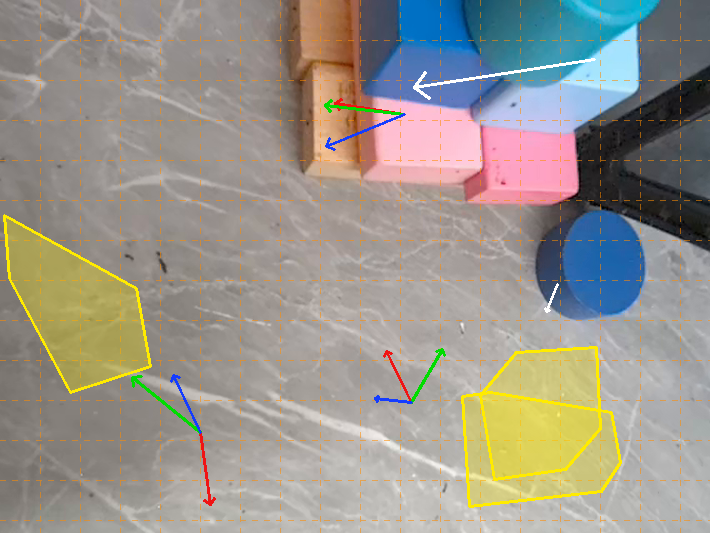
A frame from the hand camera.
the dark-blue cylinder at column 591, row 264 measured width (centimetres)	3.4
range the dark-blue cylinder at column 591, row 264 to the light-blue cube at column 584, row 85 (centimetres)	6.5
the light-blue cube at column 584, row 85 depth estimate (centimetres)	16.2
